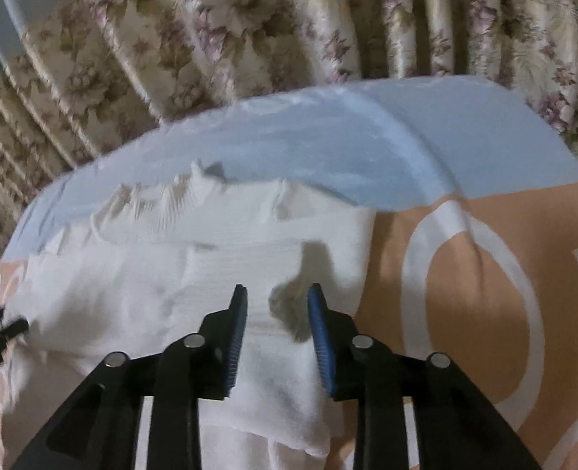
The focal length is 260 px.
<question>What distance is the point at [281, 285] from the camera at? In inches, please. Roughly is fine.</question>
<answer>6</answer>
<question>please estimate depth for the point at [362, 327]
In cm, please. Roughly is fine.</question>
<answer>14</answer>
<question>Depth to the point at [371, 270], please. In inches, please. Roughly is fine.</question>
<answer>6</answer>
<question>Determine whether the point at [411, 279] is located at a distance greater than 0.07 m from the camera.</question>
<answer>yes</answer>
